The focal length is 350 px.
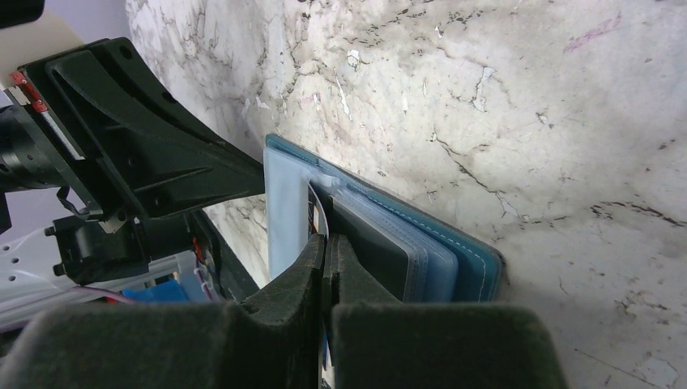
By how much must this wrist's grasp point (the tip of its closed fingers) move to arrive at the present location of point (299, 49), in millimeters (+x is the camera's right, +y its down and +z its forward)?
(-16, -89, 18)

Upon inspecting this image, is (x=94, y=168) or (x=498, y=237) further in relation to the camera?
(x=94, y=168)

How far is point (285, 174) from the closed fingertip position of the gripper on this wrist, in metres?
0.059

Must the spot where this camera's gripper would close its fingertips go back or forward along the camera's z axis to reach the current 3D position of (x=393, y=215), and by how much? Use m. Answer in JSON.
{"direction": "back", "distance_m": 0.018}

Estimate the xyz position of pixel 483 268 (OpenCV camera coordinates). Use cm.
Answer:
(4.2, 2.2, 10.6)

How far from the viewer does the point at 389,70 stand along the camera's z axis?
124mm

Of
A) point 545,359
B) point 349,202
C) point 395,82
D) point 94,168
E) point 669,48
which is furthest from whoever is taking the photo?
point 94,168

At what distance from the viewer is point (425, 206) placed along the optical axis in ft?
0.413

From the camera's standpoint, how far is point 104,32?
565 millimetres

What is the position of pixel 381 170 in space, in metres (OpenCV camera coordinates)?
(0.014, -0.011, 0.140)

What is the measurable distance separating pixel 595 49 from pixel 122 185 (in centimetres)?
23.1

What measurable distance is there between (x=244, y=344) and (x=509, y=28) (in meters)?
0.092

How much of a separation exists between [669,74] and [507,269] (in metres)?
0.061

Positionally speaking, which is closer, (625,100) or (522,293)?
(625,100)

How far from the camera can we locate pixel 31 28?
0.184 meters

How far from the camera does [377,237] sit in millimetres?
132

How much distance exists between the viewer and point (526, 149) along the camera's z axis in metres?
0.091

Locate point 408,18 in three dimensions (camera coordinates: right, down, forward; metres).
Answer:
(0.020, -0.057, 0.111)

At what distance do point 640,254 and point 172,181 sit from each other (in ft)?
0.728

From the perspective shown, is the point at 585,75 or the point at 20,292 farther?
the point at 20,292

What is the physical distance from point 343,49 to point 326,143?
4.5 centimetres

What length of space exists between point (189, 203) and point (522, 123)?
0.657ft

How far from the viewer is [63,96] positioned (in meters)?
0.177

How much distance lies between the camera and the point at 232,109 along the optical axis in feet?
0.860

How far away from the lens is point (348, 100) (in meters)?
0.146

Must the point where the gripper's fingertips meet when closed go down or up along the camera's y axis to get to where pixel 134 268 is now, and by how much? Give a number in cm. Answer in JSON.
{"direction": "down", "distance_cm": 6.9}

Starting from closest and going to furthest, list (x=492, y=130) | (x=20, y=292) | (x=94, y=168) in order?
(x=492, y=130) → (x=94, y=168) → (x=20, y=292)
